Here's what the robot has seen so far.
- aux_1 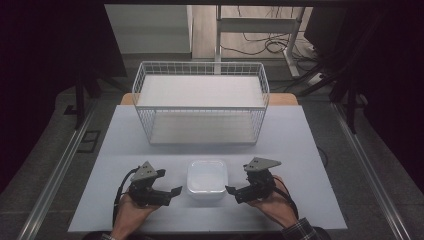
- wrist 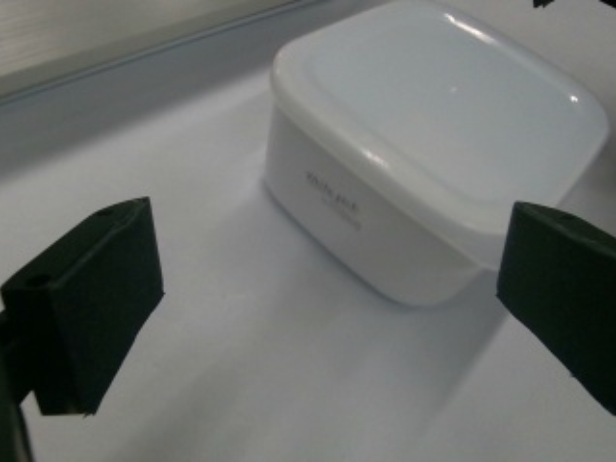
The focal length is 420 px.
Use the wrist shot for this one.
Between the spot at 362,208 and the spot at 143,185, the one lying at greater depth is the spot at 143,185.
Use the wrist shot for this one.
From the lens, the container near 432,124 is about 15.1 centimetres away.
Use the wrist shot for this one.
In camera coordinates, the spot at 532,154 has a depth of 15.3 centimetres.
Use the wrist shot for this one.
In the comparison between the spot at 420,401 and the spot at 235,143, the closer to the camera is the spot at 420,401.
